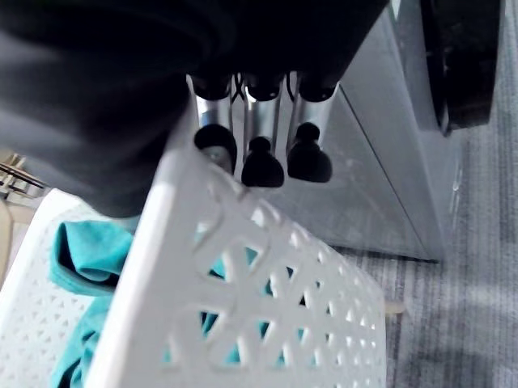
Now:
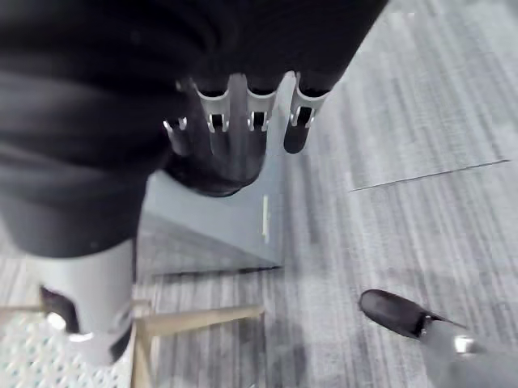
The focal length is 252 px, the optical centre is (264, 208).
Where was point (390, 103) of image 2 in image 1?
moved
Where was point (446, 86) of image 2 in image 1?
out of view
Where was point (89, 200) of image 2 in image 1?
out of view
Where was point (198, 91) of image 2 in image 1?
on the gripper
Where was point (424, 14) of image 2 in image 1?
out of view
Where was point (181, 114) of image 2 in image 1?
out of view
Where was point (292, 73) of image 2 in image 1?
on the gripper
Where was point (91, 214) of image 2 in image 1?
out of view
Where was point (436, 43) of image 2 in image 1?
out of view
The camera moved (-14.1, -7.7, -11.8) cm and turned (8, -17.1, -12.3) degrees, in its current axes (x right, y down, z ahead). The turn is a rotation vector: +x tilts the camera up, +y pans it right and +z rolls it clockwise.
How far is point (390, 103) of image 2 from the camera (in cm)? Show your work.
In image 1: it moved, so can't triangulate
Estimated depth ≈ 5.6 cm
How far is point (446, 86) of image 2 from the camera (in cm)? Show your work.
In image 1: out of view, so can't triangulate
Estimated depth ≈ 4.8 cm
